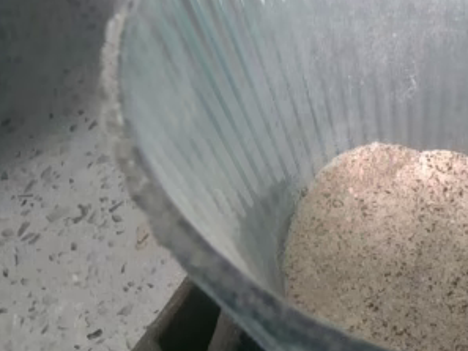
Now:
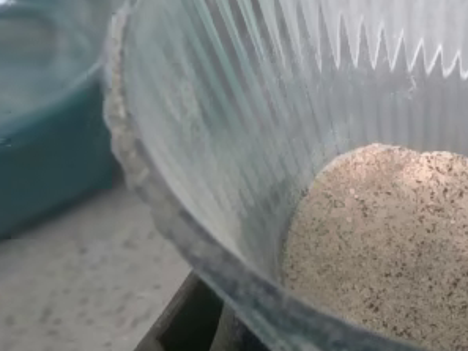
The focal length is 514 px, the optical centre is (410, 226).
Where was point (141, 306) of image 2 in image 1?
out of view
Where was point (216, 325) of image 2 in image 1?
on the gripper
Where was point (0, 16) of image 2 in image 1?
out of view
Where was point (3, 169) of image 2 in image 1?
out of view
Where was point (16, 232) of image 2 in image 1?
out of view
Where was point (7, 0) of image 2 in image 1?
out of view
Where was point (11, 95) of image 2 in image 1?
out of view
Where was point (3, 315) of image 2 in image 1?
out of view
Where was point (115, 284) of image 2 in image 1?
out of view
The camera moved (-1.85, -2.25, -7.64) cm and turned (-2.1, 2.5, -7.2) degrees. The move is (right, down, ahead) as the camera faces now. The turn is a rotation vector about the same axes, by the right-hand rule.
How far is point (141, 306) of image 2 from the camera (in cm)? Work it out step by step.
Match in image 1: out of view, so can't triangulate
Estimated depth ≈ 21.4 cm
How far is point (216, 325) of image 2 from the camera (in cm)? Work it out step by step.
Match in image 1: it moves with the camera, so can't triangulate
Estimated depth ≈ 8.4 cm
